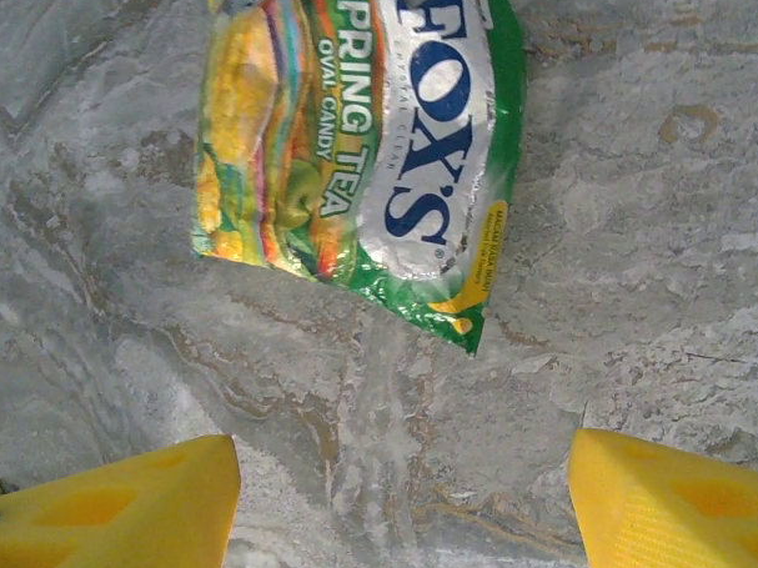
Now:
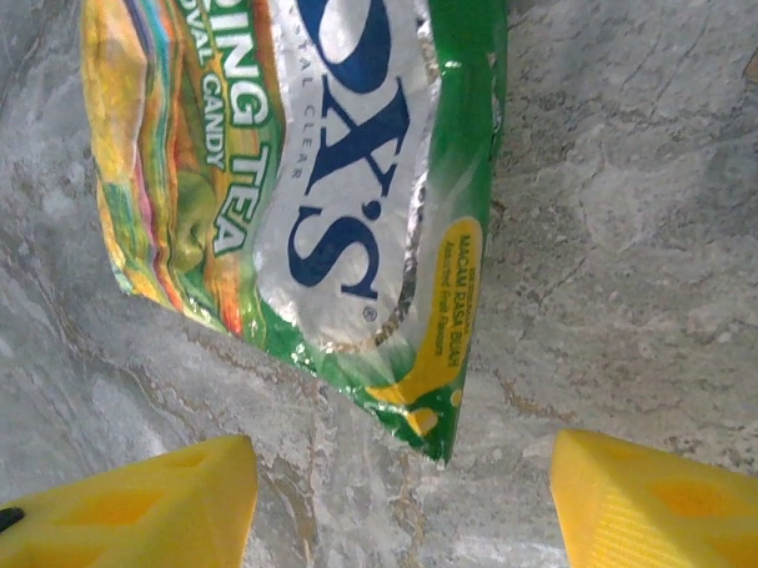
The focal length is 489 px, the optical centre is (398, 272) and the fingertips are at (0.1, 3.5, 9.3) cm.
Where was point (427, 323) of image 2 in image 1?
[473, 262]
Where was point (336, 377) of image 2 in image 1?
[407, 298]
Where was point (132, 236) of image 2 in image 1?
[240, 204]
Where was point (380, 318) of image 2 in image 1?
[446, 257]
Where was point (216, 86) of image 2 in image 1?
[332, 105]
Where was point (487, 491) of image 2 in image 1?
[484, 401]
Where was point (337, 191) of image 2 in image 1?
[422, 178]
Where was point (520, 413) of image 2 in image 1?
[511, 343]
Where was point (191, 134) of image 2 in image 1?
[308, 134]
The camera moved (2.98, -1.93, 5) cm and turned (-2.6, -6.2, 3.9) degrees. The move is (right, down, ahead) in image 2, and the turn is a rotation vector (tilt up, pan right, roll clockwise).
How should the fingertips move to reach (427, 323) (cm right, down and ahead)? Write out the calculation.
Same point in image 1: (473, 262)
Lens distortion: small
Without the rotation = (473, 262) rotated by (2.6, 6.2, -3.9) degrees = (527, 232)
Parallax in x = 527 - 427 = 100 px
Pixels from centre = 527 - 398 = 129 px
Depth = (focal length × move right - pixels from centre × move ahead) / parallax = (489 × 2.98 - 129 × 5) / 100 = (1457.22 - 645) / 100 = 812.22 / 100 = 8.1 cm
Right of the camera = (x - centre x) × depth / focal length = (427 - 398) × 8.1 / 489 = 0.5 cm
Down from the camera = (y - centre y) × depth / focal length = (323 - 272) × 8.1 / 489 = 0.8 cm
Offset = (right, down, depth) - fingertips = (0.5, 0.8, 8.1) - (0.1, 3.5, 9.3) = (0.4, -2.7, -1.2) cm
Between the fingers? no
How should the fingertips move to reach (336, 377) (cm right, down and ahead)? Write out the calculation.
Same point in image 1: (407, 298)
Lens distortion: small
Without the rotation = (407, 298) rotated by (2.6, 6.2, -3.9) degrees = (461, 273)
Parallax in x = 461 - 336 = 125 px
Pixels from centre = 461 - 398 = 63 px
Depth = (focal length × move right - pixels from centre × move ahead) / parallax = (489 × 2.98 - 63 × 5) / 125 = (1457.22 - 315) / 125 = 1142.22 / 125 = 9.1 cm
Right of the camera = (x - centre x) × depth / focal length = (336 - 398) × 9.1 / 489 = -1.2 cm
Down from the camera = (y - centre y) × depth / focal length = (377 - 272) × 9.1 / 489 = 2.0 cm
Offset = (right, down, depth) - fingertips = (-1.2, 2.0, 9.1) - (0.1, 3.5, 9.3) = (-1.3, -1.5, -0.2) cm
Between the fingers? maybe
